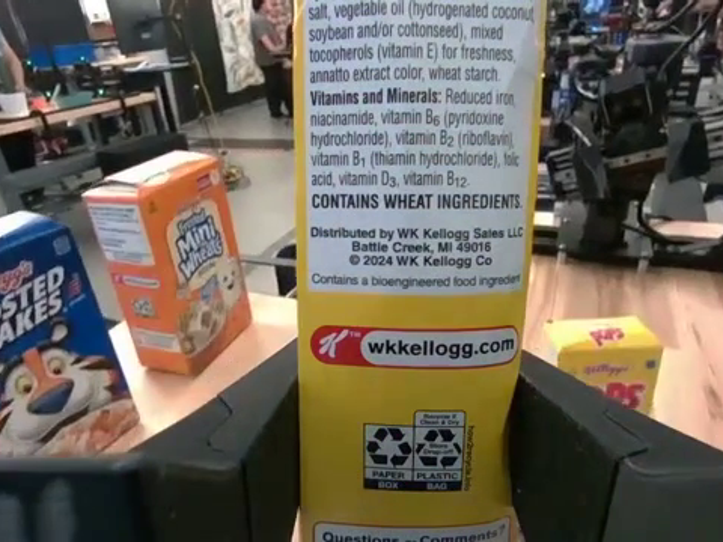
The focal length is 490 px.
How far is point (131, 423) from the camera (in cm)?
27.0
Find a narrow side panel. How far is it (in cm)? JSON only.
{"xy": [419, 347], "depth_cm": 7.7}
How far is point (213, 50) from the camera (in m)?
4.899
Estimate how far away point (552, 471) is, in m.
0.074
